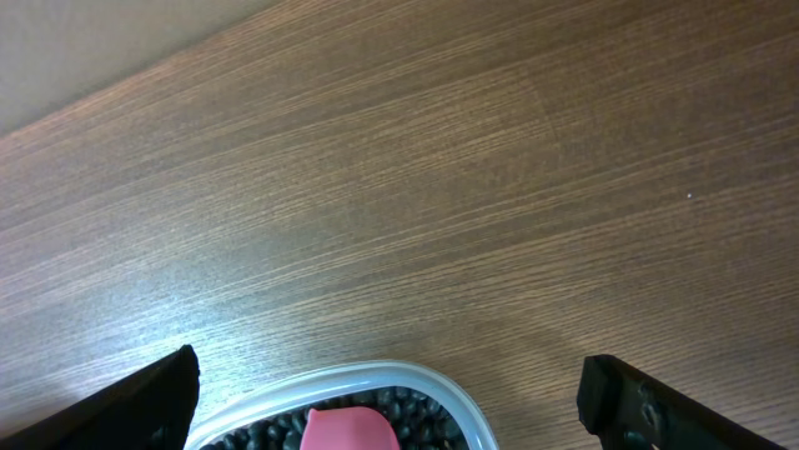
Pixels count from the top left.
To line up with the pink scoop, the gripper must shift left.
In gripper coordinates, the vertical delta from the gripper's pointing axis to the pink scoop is 9.0 cm down.
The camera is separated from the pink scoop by 18.4 cm.
